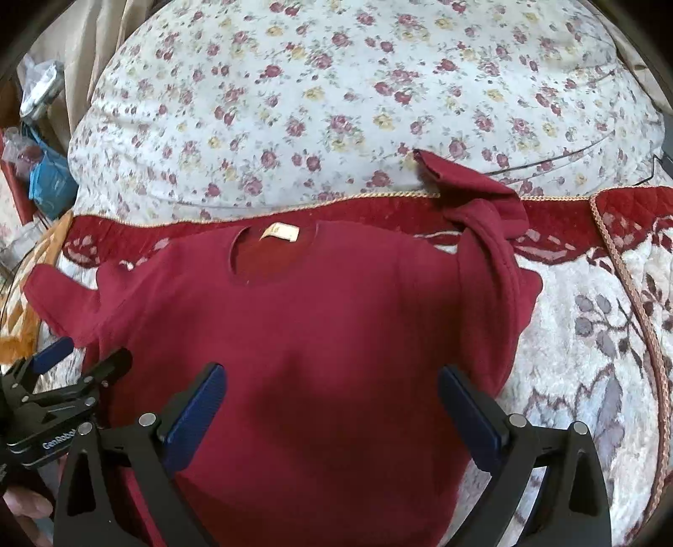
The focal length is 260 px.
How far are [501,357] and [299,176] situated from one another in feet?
1.06

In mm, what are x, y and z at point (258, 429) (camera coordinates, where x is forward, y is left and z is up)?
(142, 47, -88)

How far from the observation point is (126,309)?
221mm

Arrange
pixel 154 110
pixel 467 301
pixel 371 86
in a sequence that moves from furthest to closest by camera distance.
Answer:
pixel 154 110
pixel 371 86
pixel 467 301

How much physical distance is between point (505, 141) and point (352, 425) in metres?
0.38

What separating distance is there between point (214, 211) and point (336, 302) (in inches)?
12.24

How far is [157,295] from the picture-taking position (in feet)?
0.79

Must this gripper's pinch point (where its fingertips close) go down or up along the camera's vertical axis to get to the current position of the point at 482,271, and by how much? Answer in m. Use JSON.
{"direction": "up", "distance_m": 0.050}

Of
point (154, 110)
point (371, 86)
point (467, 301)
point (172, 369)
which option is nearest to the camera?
point (467, 301)

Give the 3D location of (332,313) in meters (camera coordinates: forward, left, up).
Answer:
(0.196, 0.000, -0.018)

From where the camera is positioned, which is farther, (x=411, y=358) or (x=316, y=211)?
(x=316, y=211)

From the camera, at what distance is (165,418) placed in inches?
2.56

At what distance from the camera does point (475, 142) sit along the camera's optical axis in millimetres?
262

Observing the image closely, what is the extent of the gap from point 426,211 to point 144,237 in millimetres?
498

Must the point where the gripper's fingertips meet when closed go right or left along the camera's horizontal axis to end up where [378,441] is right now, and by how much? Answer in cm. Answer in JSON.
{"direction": "right", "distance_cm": 2.5}

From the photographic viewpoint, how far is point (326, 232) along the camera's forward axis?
0.863ft

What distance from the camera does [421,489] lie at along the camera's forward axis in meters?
0.10

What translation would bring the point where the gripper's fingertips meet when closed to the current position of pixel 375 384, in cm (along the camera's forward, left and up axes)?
(2.2, -2.6, -2.2)

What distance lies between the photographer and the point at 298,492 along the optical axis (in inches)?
4.42

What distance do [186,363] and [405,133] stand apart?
1.155ft

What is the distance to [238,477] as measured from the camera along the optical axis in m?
0.12

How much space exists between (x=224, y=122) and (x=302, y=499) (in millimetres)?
458

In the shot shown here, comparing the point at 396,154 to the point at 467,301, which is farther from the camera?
the point at 396,154

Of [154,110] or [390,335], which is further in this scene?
[154,110]

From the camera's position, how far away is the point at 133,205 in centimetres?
40.6

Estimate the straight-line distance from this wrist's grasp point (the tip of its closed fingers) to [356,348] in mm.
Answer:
46

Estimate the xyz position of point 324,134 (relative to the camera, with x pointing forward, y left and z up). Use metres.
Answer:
(0.301, 0.010, 0.208)
